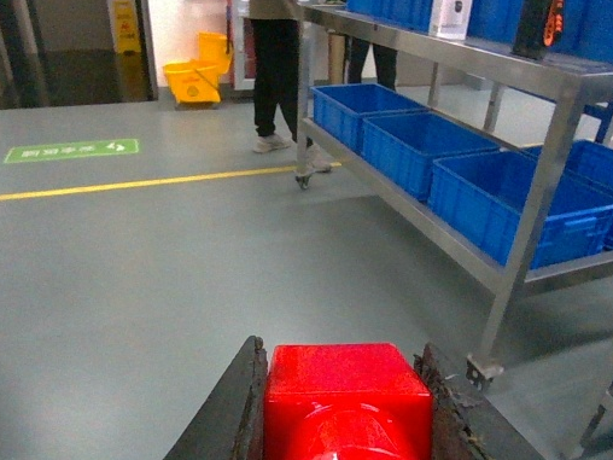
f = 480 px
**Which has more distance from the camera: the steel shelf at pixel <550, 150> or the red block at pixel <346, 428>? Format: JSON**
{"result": "steel shelf"}

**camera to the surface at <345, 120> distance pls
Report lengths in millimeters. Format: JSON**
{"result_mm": 2027}

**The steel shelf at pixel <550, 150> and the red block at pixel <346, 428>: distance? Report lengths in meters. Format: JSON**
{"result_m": 1.124}

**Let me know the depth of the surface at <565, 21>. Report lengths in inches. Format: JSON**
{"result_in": 51.8}

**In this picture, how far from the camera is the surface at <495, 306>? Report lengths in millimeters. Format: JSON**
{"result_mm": 1286}

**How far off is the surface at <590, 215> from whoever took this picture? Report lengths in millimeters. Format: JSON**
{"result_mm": 1271}

